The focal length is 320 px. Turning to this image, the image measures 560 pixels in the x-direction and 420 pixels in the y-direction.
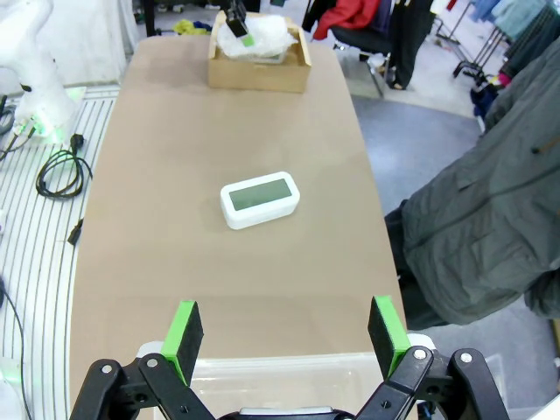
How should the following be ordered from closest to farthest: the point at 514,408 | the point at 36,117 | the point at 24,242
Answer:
the point at 24,242 < the point at 36,117 < the point at 514,408

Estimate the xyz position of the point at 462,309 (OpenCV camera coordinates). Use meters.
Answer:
(0.425, 0.218, 0.639)

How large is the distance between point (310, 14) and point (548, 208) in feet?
7.301

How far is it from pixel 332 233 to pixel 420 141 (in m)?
1.837

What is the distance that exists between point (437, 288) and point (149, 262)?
62.0 centimetres

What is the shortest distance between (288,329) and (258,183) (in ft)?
0.854

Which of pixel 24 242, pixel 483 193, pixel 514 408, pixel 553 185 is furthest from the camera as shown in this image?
pixel 514 408

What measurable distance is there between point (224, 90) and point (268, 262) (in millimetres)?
443

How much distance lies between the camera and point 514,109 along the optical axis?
1.535 feet

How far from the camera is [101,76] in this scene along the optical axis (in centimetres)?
174.4

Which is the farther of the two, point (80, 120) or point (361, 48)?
point (361, 48)

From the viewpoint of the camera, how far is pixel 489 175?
20.32 inches

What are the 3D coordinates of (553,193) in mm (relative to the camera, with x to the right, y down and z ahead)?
(436, -35, 373)

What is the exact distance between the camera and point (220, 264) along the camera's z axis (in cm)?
53.6

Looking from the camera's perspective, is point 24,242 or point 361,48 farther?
point 361,48

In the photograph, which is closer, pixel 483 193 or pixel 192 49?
pixel 483 193

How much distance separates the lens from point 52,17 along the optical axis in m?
1.216

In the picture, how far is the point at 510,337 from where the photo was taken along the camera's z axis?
1455 millimetres

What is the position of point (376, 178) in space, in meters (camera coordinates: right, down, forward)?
(0.578, -0.228, 1.852)

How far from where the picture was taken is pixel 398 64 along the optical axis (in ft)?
7.258

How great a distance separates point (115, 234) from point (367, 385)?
1.687 ft

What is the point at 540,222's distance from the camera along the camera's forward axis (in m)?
0.403

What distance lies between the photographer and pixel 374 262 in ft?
1.931
